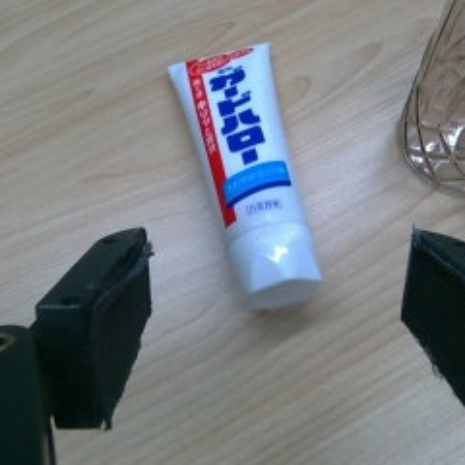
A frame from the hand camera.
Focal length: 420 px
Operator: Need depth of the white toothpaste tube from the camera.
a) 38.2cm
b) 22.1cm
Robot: b)
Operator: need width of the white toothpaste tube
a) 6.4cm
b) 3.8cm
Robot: b)
